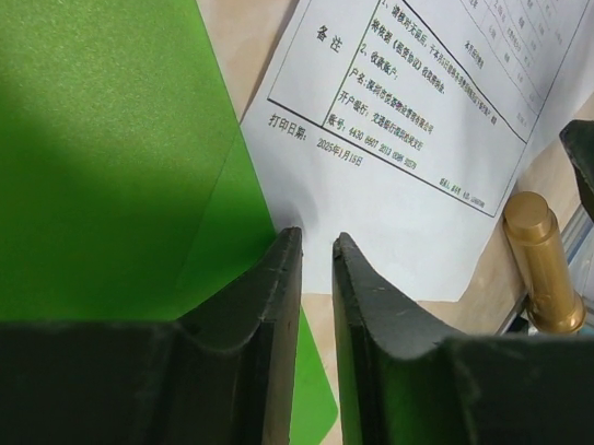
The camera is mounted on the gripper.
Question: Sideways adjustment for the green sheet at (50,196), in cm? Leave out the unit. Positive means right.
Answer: -5.0

